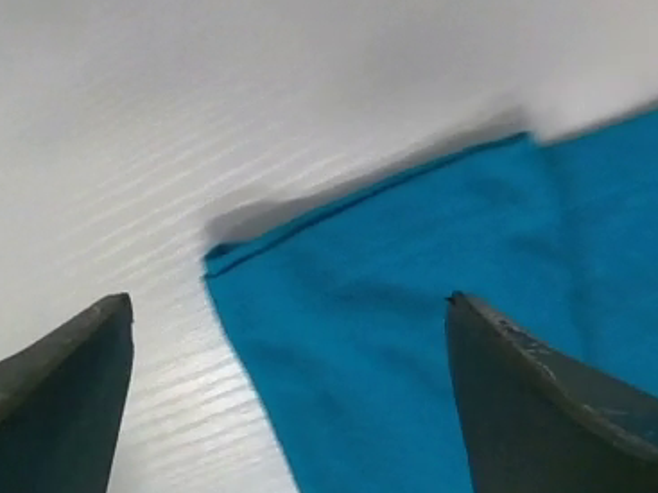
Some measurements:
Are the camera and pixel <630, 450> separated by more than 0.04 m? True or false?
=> True.
